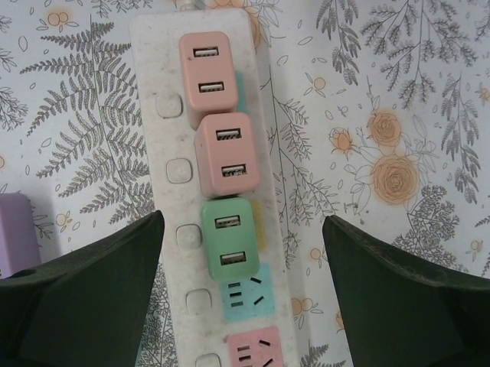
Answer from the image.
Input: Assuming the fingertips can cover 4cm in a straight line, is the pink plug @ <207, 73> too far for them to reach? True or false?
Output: True
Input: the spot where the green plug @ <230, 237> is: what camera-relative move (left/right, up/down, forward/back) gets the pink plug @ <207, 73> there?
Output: Right: 1.2cm, down: 8.1cm and back: 0.1cm
